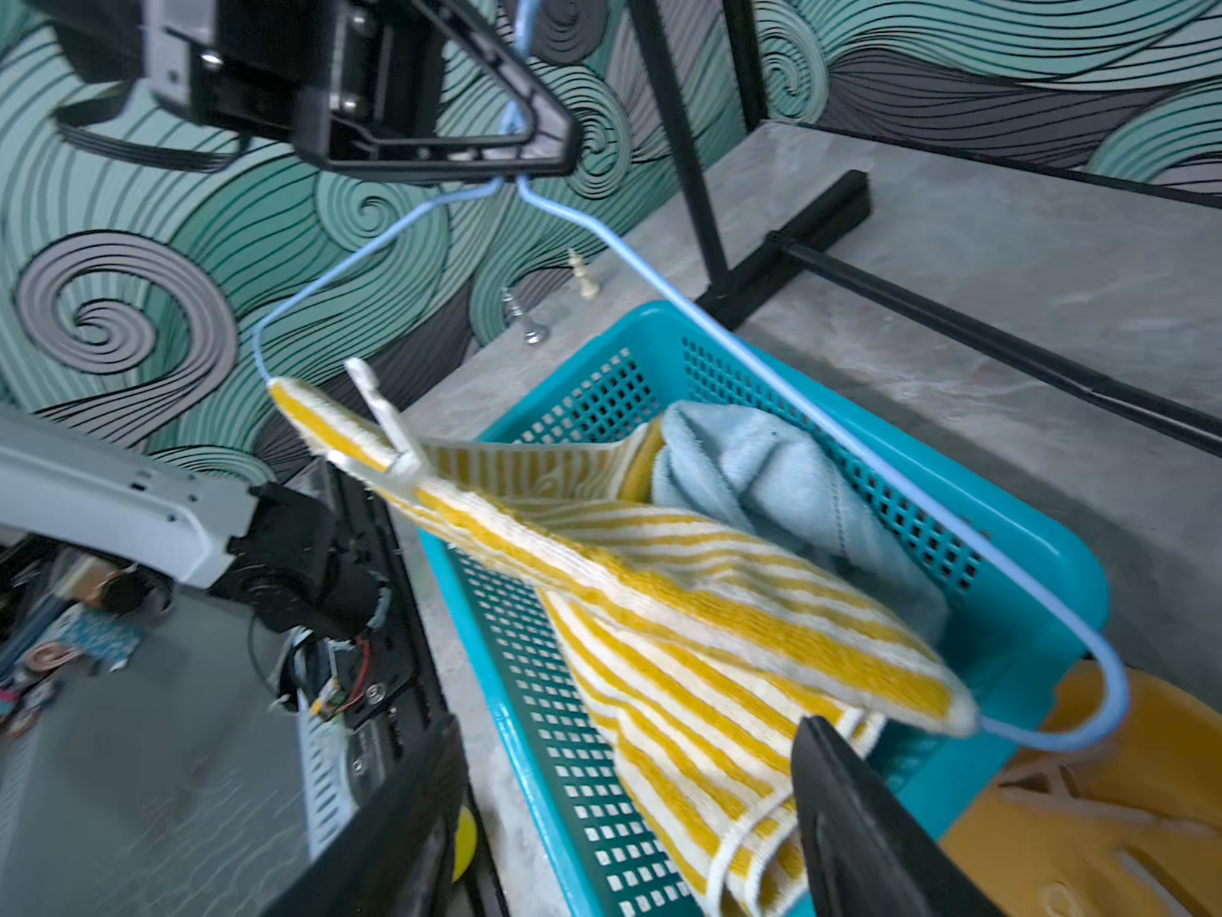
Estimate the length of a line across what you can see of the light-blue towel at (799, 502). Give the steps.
Actual size ≈ 16.2 cm
Opposite edges: (662, 433), (913, 560)
Size in pixels = sqrt((913 - 662)^2 + (560 - 433)^2) = 281 px
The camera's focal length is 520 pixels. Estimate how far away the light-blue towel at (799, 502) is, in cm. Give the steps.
Depth = focal length * actual size / size in pixels = 520 * 16.2 / 281 = 30.0 cm
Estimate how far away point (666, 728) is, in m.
0.261
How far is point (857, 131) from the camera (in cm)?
68.7
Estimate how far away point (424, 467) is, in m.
0.224
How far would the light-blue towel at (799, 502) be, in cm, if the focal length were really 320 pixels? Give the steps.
Depth = focal length * actual size / size in pixels = 320 * 16.2 / 281 = 18.4 cm
